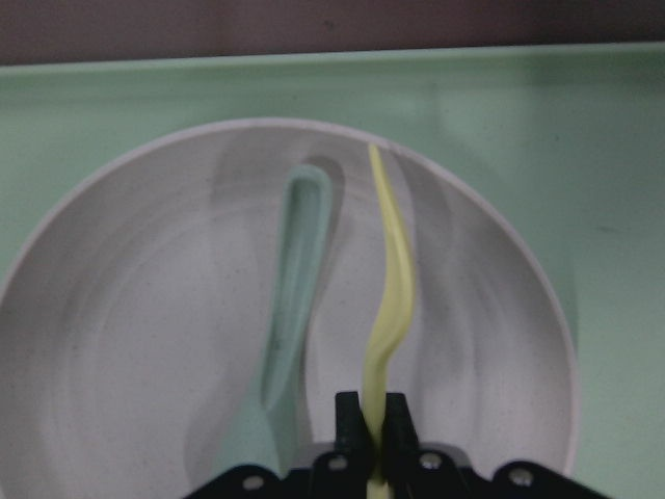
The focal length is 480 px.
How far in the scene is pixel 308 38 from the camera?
17.2cm

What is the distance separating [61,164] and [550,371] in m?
0.198

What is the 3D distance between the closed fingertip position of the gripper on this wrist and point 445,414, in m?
0.042

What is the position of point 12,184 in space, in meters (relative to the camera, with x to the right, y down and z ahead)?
(-0.120, -0.023, 0.176)

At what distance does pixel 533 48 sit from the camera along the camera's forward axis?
170 millimetres

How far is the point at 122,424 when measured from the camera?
0.187 meters

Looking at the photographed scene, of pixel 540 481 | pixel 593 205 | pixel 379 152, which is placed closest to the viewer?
pixel 540 481

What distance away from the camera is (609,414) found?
192mm

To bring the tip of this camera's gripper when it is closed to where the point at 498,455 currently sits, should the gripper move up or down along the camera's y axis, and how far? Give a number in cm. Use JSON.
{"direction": "down", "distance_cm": 2.2}

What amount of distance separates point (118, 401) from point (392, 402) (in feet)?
0.356

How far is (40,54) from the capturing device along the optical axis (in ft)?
0.563

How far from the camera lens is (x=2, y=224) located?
7.00 inches

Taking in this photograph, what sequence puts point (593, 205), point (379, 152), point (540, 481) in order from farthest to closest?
1. point (593, 205)
2. point (379, 152)
3. point (540, 481)

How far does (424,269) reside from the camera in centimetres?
17.7

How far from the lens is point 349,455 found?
116 mm

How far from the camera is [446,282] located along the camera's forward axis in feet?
0.581

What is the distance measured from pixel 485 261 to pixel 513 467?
0.080m

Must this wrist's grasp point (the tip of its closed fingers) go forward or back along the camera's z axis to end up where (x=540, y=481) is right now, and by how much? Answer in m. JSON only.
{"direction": "back", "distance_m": 0.057}

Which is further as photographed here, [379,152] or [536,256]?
[536,256]

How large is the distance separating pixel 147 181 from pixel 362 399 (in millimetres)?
101

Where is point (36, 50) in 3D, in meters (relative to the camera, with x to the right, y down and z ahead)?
(-0.109, -0.070, 0.171)

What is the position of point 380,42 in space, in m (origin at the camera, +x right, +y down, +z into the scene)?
(0.015, -0.073, 0.172)

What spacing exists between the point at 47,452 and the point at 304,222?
0.433 ft

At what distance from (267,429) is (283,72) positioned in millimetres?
131

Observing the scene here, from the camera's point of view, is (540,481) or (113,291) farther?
(113,291)

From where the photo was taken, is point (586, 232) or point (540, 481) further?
point (586, 232)

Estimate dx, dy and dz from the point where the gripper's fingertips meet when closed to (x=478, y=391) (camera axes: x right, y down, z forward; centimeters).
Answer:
(4.2, -0.5, 2.4)
